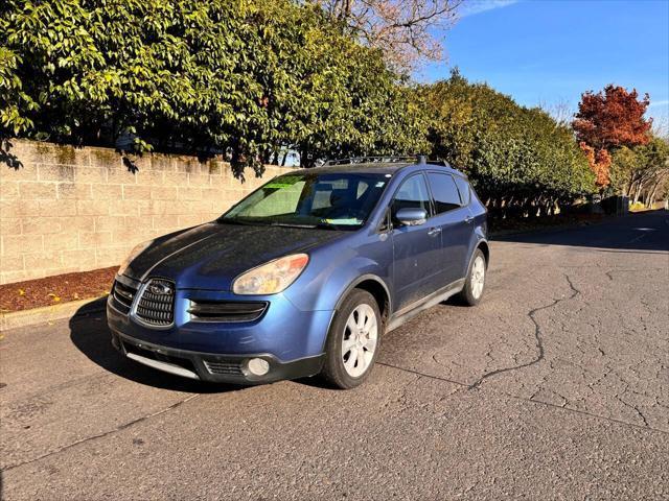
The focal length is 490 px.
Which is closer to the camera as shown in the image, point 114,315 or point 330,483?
point 330,483

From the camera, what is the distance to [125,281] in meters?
3.55

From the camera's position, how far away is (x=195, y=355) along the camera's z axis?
3.04 meters

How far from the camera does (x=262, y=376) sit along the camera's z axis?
10.1ft

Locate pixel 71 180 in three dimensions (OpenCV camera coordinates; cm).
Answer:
(-376, -101, 699)

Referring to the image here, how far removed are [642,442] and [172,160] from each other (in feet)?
24.9

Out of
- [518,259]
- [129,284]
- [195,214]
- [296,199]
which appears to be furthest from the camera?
[518,259]

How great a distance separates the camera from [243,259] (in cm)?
327

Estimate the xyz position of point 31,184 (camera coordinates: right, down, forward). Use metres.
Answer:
(-4.07, -0.89, 6.57)

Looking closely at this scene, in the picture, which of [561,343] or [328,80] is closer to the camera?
[561,343]

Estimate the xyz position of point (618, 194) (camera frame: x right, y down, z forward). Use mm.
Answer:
(28188, -5555, 48531)

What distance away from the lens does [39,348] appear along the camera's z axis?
4566mm

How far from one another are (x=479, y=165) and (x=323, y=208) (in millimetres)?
13468

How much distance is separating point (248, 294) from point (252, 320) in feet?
0.54

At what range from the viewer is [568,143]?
25.0 m

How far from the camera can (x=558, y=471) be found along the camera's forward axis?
2605 mm

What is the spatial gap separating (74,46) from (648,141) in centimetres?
5263

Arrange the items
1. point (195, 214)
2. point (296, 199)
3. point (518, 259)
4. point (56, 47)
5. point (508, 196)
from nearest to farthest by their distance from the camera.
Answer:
point (296, 199), point (56, 47), point (195, 214), point (518, 259), point (508, 196)

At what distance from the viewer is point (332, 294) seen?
128 inches

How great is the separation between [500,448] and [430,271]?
2.03m

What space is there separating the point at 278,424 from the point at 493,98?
17831 millimetres

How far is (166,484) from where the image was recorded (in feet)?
8.20

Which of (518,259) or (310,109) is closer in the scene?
(310,109)
